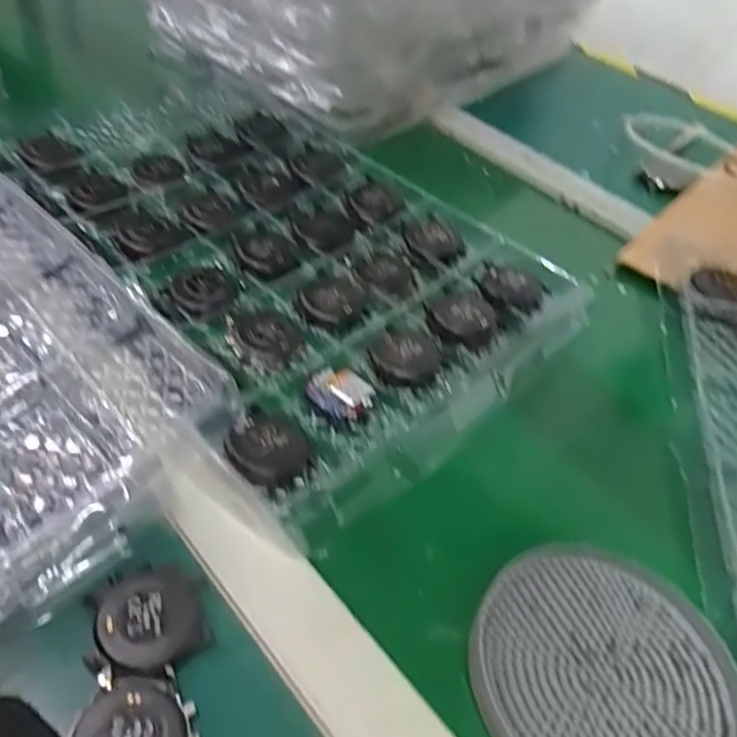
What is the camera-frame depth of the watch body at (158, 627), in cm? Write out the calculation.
Edges: (92, 627), (208, 628)
True size across the view ~ 5.0 cm
Size in pixels = sqrt((208 - 92)**2 + (628 - 627)**2) = 116 px
Focal length ~ 630 px
Depth = focal length * true size / size in pixels = 630 * 5.0 / 116 = 27.2 cm
